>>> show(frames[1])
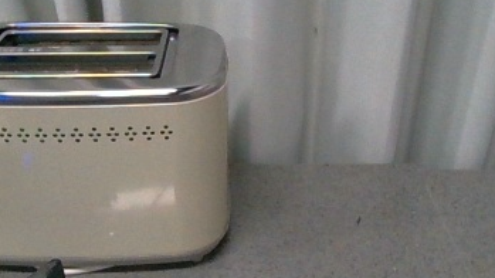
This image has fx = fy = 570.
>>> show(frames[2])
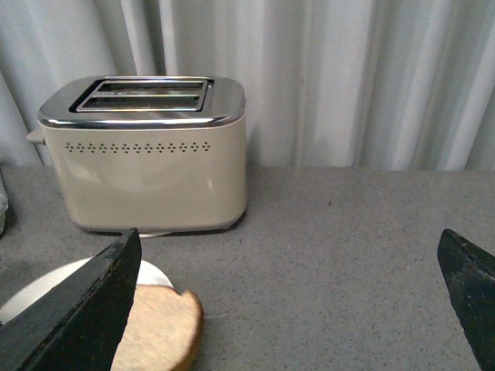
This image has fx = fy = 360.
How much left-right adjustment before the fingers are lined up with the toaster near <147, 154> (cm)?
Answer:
Left: 13.3 centimeters
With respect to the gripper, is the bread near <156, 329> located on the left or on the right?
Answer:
Left
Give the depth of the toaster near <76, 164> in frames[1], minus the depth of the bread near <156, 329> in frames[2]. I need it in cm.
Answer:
10.2 centimeters
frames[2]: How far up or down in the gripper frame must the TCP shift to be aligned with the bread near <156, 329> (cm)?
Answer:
Down: 23.8 centimeters
